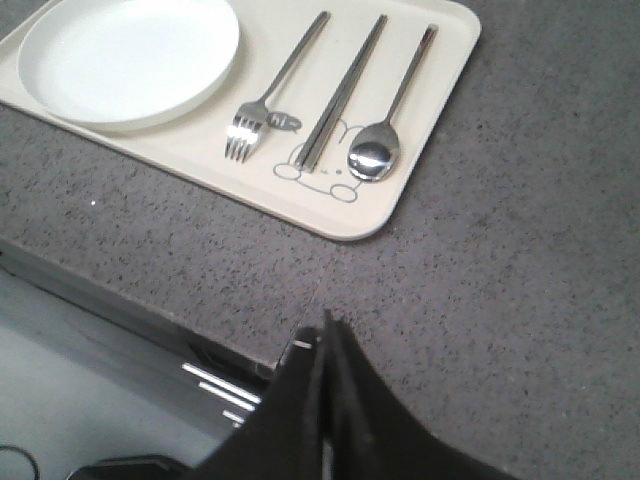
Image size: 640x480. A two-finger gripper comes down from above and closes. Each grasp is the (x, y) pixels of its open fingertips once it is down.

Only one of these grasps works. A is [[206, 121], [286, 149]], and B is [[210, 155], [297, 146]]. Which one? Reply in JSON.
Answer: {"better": "A", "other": "slips"}

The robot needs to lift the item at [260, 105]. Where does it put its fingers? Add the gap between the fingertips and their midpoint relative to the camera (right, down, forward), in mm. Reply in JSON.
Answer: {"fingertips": [[230, 111], [282, 124]], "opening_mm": 45, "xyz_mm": [-49, -89, 394]}

